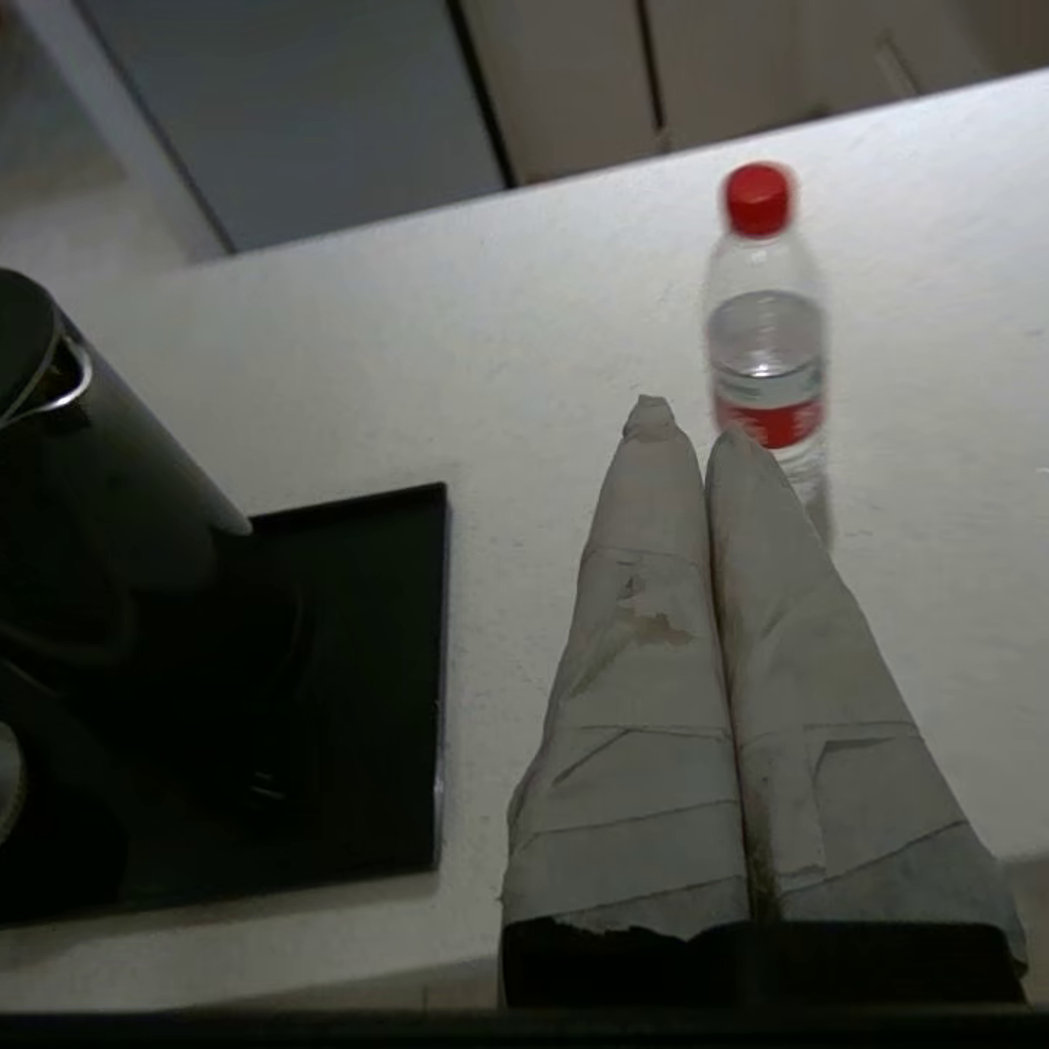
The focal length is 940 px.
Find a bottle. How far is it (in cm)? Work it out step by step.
Position in the image: (767, 319)
Endpoints: (705, 334), (823, 334)
Size in pixels = 823 − 705 = 118 px
Actual size ≈ 5.6 cm
Depth = focal length × actual size ÷ size in pixels = 940 × 5.6 ÷ 118 = 44.6 cm
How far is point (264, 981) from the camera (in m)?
0.441
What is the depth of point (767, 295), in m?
0.426
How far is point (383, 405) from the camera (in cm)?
64.7
